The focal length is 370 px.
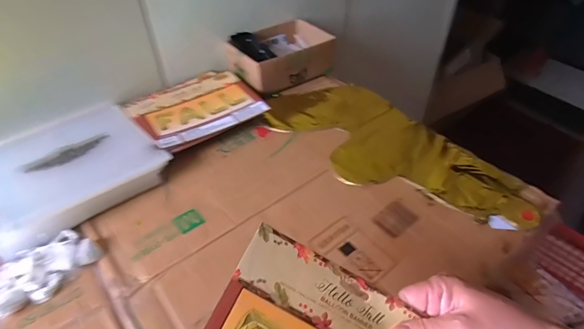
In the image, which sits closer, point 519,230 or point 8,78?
point 519,230

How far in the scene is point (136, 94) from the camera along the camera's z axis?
0.725 metres

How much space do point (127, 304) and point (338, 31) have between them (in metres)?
0.782

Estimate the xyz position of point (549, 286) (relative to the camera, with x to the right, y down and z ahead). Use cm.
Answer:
(57.7, 27.3, 82.7)

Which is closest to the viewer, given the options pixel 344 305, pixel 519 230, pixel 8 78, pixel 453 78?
pixel 344 305

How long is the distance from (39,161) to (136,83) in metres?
0.246

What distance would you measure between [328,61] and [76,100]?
0.490 meters

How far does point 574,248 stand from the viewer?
823mm

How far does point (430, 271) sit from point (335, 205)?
14.3cm

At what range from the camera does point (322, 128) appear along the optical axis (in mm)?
621

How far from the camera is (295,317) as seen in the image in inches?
11.37

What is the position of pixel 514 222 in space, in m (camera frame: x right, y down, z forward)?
(0.293, 0.076, 0.485)

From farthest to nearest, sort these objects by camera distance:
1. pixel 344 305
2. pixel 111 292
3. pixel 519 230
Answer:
1. pixel 519 230
2. pixel 111 292
3. pixel 344 305

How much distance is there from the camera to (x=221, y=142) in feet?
1.990

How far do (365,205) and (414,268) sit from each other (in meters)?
0.103

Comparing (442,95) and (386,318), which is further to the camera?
(442,95)

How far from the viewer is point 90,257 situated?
17.47 inches

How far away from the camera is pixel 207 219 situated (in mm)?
489

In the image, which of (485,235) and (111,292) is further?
(485,235)

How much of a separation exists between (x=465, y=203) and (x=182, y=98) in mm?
495

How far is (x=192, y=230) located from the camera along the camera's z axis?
478mm

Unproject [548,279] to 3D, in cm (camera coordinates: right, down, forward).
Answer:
(58.5, 26.2, 84.1)

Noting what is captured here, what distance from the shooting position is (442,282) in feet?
1.033
